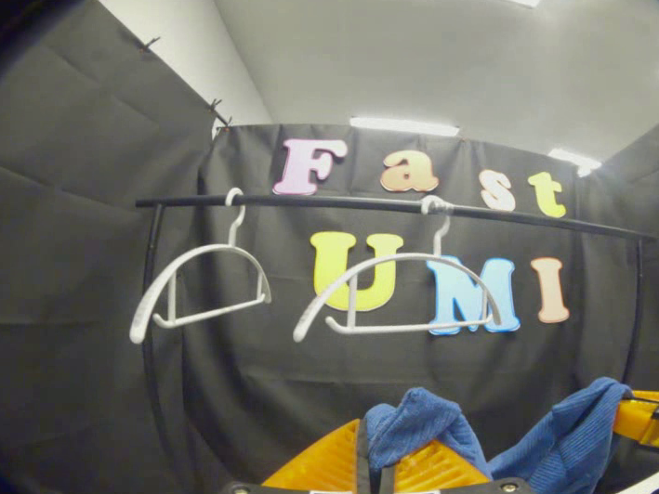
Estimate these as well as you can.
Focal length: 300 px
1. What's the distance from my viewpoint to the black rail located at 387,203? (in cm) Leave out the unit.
39.6
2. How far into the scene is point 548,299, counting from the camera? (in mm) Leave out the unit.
887
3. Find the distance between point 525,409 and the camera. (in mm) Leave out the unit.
738
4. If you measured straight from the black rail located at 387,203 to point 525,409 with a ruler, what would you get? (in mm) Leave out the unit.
1008
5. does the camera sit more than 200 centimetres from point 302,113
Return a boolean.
True
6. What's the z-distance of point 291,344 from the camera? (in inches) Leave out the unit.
35.2
